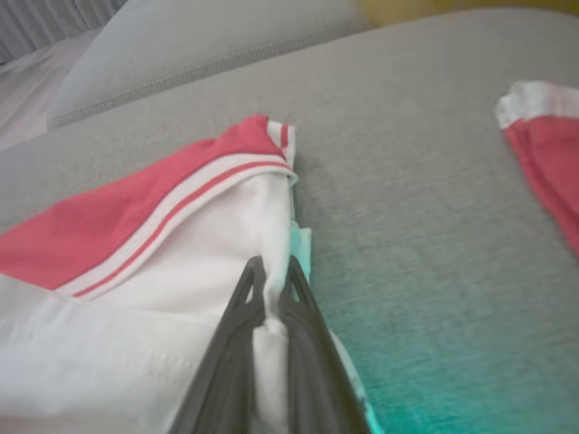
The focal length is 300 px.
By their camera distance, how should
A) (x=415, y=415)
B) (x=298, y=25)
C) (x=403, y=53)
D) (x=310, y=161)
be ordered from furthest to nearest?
(x=298, y=25)
(x=403, y=53)
(x=310, y=161)
(x=415, y=415)

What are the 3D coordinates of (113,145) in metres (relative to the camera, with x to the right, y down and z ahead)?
(-0.127, -0.052, 0.209)

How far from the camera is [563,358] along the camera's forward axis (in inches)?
3.33

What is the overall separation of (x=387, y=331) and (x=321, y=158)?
0.092 meters

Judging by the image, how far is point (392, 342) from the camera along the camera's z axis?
0.093 meters

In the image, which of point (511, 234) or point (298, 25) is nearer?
point (511, 234)

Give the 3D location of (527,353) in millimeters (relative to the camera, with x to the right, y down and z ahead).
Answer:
(70, 40, 87)

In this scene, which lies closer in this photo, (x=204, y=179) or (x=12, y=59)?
(x=204, y=179)

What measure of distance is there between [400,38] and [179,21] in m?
0.421

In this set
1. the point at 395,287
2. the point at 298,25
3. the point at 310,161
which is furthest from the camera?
the point at 298,25

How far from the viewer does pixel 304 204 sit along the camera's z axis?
0.136 meters

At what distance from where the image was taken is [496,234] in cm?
11.3

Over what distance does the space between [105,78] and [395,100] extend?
1.501 ft

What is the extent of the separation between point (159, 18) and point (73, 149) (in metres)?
0.463

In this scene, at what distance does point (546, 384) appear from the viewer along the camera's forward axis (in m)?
0.081

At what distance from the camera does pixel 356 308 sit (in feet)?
0.332

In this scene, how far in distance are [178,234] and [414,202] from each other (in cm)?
9.7

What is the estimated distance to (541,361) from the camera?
85mm

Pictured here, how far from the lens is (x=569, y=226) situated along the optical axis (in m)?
0.108

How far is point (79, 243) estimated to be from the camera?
0.405 ft

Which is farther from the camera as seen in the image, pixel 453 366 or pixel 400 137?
pixel 400 137

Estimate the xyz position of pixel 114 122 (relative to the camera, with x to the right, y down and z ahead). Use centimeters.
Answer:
(-14.7, -8.0, 24.6)

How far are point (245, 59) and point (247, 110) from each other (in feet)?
0.912
